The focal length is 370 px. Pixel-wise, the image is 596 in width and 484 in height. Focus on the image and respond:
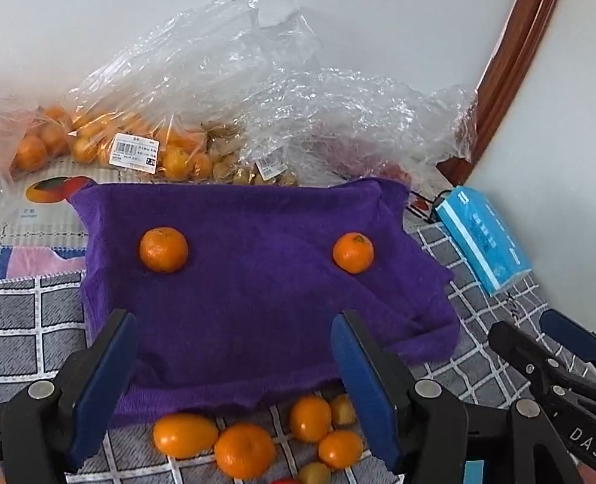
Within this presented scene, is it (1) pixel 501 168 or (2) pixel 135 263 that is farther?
(1) pixel 501 168

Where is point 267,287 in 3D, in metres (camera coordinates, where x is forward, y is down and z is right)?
(0.342, 0.042, -0.028)

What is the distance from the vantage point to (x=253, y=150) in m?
0.40

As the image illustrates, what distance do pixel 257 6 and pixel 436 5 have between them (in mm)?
359

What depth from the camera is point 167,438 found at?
0.658 ft

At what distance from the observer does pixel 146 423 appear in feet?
0.72

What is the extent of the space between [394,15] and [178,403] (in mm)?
567

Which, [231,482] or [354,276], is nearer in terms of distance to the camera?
[231,482]

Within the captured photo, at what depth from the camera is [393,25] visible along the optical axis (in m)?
0.48

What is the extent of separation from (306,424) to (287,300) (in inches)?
4.88

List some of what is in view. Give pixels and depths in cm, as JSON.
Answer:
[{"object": "purple towel", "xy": [260, 309], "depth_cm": 32.2}]

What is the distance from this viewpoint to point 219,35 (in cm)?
34.4

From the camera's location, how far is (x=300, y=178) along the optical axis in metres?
0.44

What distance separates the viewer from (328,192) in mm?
434

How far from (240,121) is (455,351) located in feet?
1.21

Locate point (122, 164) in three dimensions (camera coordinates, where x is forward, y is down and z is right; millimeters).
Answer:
(364, -85, -191)

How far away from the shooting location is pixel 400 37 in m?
0.51

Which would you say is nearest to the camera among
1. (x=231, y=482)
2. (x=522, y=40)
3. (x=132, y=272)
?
(x=231, y=482)
